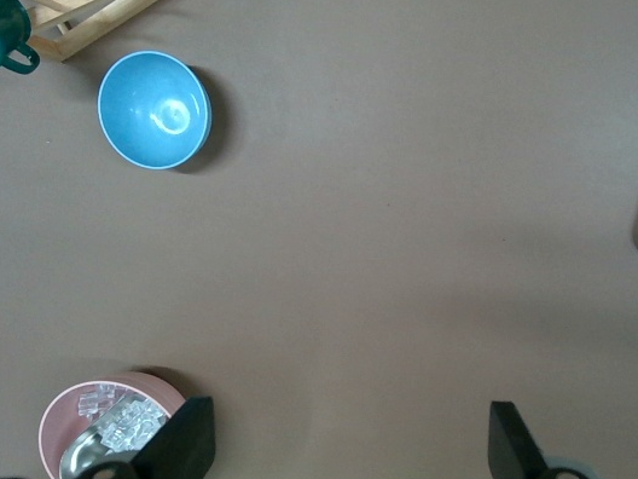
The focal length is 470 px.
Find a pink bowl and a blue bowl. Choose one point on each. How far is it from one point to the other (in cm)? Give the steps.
Pink bowl: at (62, 425), depth ≈ 62.9 cm
Blue bowl: at (154, 102), depth ≈ 58.3 cm
Gap across the image ≈ 44.7 cm
Depth gap = 62.9 - 58.3 = 4.6 cm
Total distance = √(gap across the image² + depth gap²) = √(44.7² + 4.6²) = 44.9 cm
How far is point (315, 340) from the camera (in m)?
0.65
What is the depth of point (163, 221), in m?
0.63
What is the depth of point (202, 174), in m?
0.61
